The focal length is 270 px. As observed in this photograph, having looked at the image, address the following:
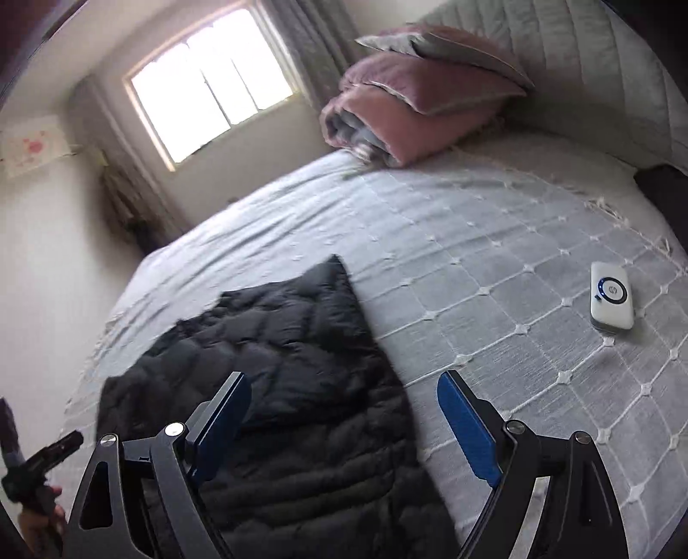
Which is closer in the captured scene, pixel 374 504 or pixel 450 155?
pixel 374 504

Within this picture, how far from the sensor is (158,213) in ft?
6.062

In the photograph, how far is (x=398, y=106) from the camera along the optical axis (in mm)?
592

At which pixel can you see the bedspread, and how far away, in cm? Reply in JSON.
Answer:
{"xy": [494, 280], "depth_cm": 28.9}

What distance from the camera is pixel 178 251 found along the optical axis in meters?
1.074

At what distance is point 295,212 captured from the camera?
740 millimetres

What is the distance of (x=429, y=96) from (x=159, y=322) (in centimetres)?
94.3

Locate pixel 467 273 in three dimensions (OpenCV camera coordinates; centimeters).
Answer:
(15.7, -3.9, 31.5)

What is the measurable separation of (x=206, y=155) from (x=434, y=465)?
2.558 m

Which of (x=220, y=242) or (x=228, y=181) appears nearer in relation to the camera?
(x=220, y=242)

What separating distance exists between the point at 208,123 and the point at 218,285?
215.0 centimetres

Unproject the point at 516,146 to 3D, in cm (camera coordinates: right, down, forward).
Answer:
(48.8, -44.7, 54.3)

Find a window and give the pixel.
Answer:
[211,81]

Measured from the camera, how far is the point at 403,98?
55.5 centimetres

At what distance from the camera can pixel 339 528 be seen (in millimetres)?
138

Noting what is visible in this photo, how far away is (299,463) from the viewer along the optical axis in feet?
0.629

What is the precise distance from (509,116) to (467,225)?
0.681 meters

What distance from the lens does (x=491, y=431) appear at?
0.070 m

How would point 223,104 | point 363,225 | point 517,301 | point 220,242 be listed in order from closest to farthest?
point 517,301 < point 363,225 < point 220,242 < point 223,104
